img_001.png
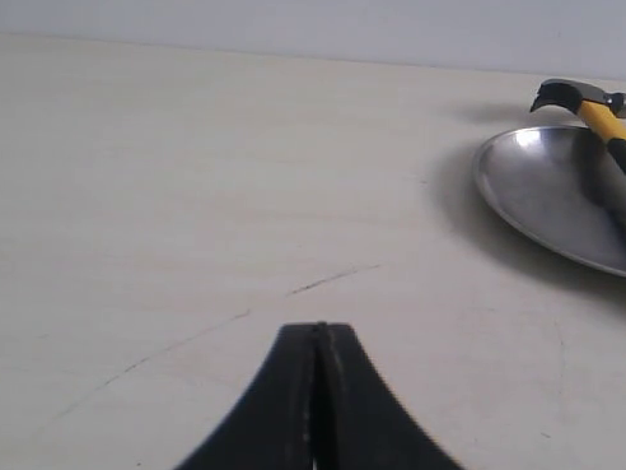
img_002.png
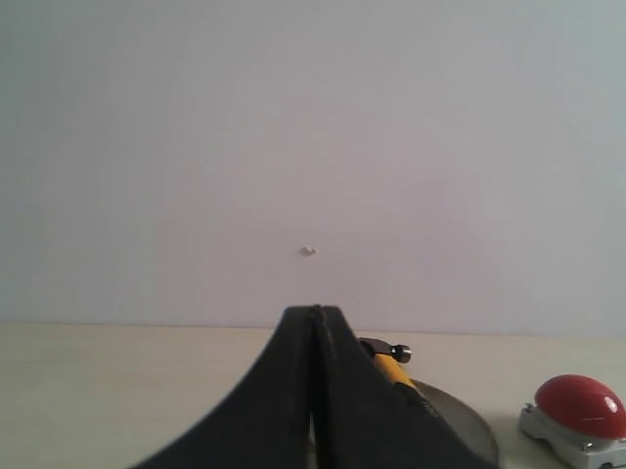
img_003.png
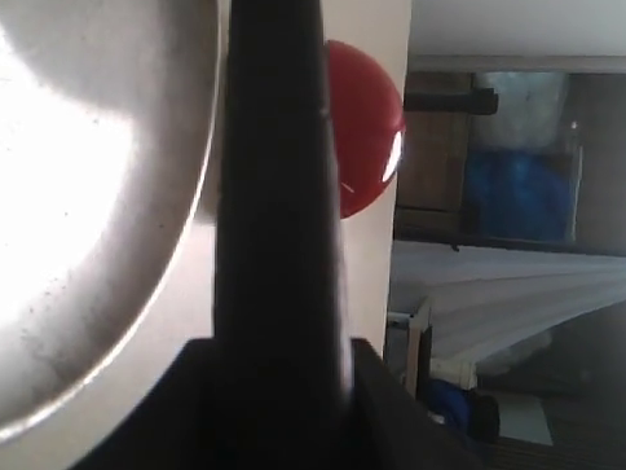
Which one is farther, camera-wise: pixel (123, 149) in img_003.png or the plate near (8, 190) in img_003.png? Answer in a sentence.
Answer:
I'd go with pixel (123, 149) in img_003.png.
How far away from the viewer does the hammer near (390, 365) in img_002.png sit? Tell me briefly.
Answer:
Close to 23.2 in.
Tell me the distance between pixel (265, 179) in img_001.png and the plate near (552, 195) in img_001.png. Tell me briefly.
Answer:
Around 8.6 in.
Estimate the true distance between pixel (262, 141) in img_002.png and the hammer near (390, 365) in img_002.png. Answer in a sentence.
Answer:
It comes to 13.0 in.
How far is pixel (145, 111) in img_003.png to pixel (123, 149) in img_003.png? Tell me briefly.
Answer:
Straight line: 0.7 in.
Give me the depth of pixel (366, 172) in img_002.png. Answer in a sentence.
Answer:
The camera is 26.8 in from pixel (366, 172) in img_002.png.
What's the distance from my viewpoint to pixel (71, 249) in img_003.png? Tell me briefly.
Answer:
Maybe 7.1 in.
